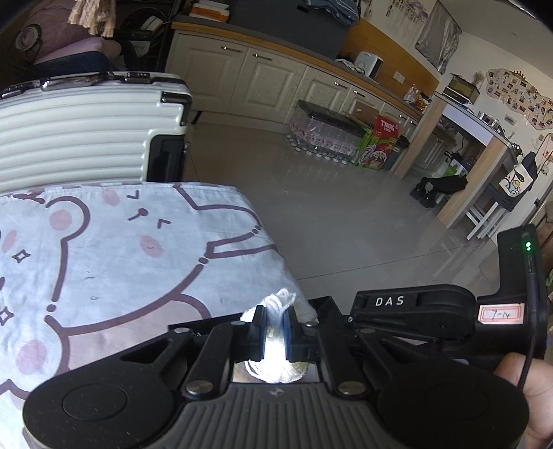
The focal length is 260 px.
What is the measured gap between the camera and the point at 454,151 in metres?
2.17

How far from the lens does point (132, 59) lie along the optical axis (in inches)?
24.79

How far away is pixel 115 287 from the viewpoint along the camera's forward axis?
0.929 ft

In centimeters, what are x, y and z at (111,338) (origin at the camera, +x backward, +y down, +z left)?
(-23.9, 9.9, 18.7)

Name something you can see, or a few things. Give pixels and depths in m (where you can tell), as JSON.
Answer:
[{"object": "bear-print worktop", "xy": [138, 258], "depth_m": 0.327}, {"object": "black box", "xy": [321, 304]}]

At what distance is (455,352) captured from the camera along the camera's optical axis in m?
0.13

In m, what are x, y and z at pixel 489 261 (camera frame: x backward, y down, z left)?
(-1.446, 0.076, -1.621)

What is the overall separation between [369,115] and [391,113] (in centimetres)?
26.5

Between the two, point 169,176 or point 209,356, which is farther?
point 169,176

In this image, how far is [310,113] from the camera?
116.6 cm

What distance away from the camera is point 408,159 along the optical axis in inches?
65.10

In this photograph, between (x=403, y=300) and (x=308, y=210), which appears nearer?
(x=403, y=300)

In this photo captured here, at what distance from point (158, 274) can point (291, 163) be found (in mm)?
981

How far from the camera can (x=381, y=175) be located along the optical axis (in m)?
1.58

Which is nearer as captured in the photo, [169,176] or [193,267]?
[193,267]

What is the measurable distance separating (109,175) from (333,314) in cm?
44.7

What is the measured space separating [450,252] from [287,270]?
1.24 meters

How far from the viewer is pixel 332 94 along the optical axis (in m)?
1.33
